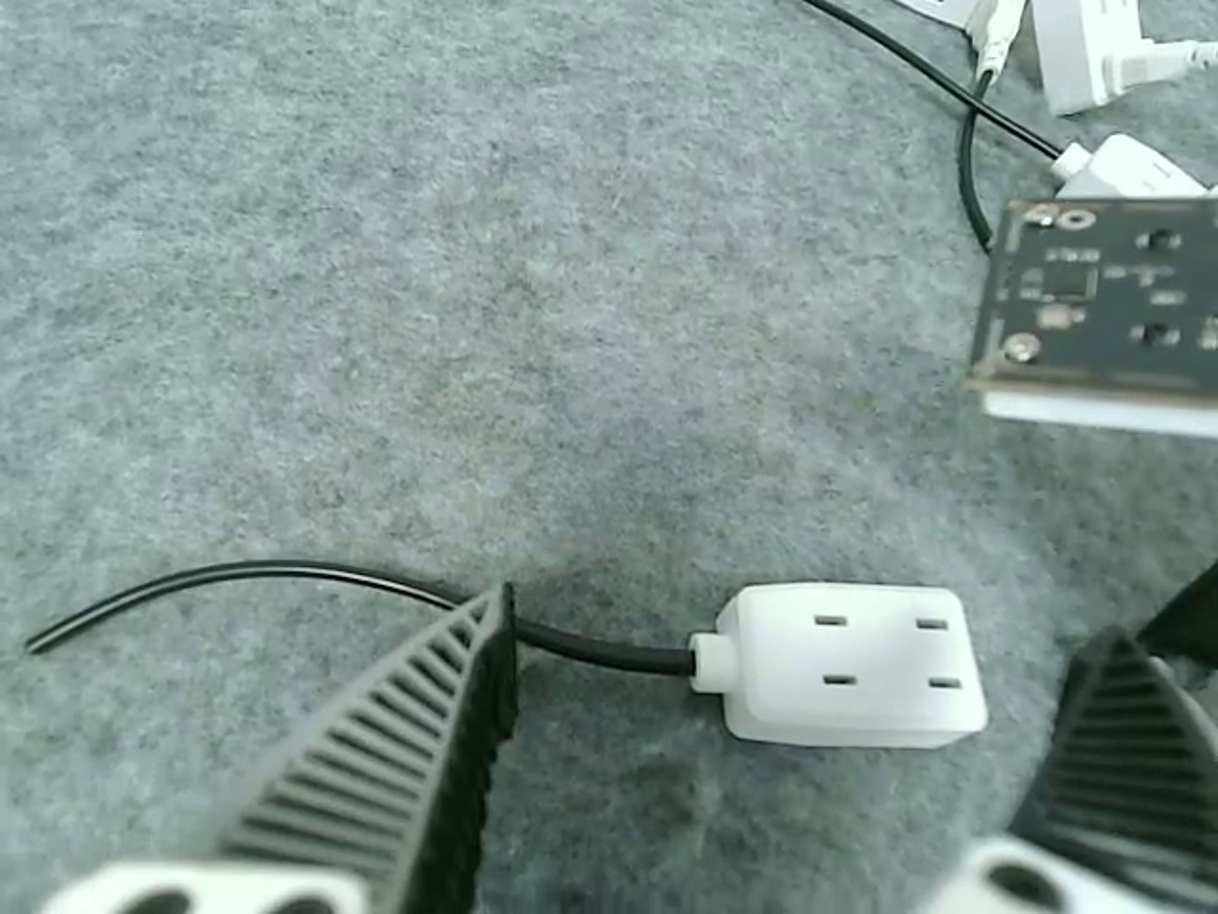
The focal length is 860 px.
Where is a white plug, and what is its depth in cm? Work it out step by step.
Location: (813, 665)
Endpoints: (697, 661), (974, 667)
Size in the image = sqrt((974 - 697)^2 + (667 - 661)^2) = 277 px
Actual size: about 5.6 cm
Depth = focal length * actual size / size in the image = 860 * 5.6 / 277 = 17.4 cm
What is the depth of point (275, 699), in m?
0.164
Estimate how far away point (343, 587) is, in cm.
17.6
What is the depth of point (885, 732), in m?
0.167
